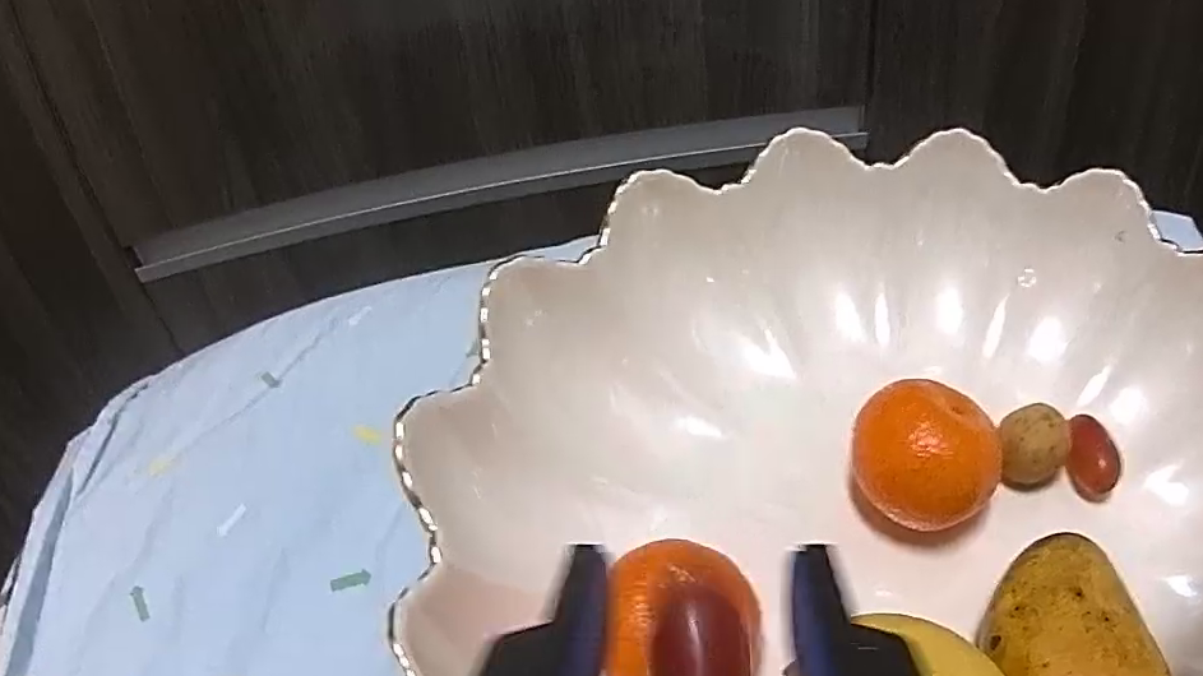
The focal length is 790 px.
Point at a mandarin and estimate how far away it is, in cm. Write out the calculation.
Location: (924, 443)
Edge pixels: (926, 379), (926, 531)
Apparent size = 531 - 379 = 152 px
Actual size ≈ 4.5 cm
Depth = focal length * actual size / apparent size = 790 * 4.5 / 152 = 23.4 cm
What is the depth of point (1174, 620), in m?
0.20
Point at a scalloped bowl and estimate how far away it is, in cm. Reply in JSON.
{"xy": [683, 379], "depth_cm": 27.2}
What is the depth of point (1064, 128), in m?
0.58
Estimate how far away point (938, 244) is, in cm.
28.6
